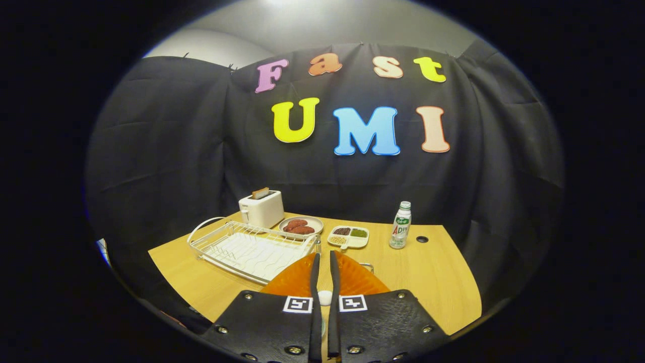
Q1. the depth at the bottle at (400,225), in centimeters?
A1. 50.5

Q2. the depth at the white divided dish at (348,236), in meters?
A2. 0.624

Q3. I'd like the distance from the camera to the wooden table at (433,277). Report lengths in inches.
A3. 13.2

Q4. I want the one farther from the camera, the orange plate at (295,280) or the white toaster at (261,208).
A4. white toaster

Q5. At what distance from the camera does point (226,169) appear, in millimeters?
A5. 997

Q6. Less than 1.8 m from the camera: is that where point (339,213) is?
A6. Yes.

